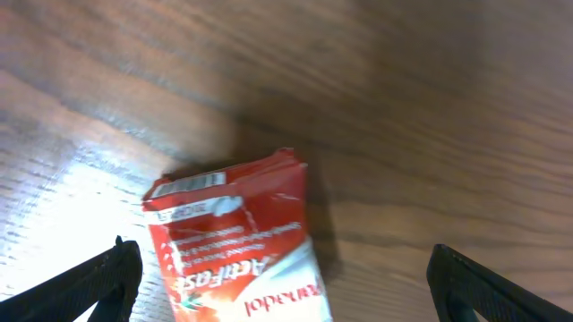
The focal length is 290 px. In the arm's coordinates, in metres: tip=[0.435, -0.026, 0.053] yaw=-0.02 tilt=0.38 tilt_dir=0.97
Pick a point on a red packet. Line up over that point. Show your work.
Red packet: pixel (242, 241)
Where the gripper would land: (269, 236)
Offset right in the picture ≈ -0.012 m
Offset up in the picture ≈ -0.002 m
Picture right, in the arm's axes = (cos(yaw), sin(yaw)) = (cos(-0.02), sin(-0.02)) = (1.000, -0.020)
Picture up, in the arm's axes = (-sin(yaw), cos(yaw)) = (0.020, 1.000)
Move = offset right × picture right + offset up × picture up = -0.012 × (1.000, -0.020) + (-0.002) × (0.020, 1.000) = (-0.012, -0.002) m
New position = tip + move = (0.435, -0.026) + (-0.012, -0.002) = (0.423, -0.028) m
Distance to move = √((-0.012)² + (-0.002)²) = 0.012 m
Lined up before moving (within 0.02 m)? 0.012 < 0.02, so yes
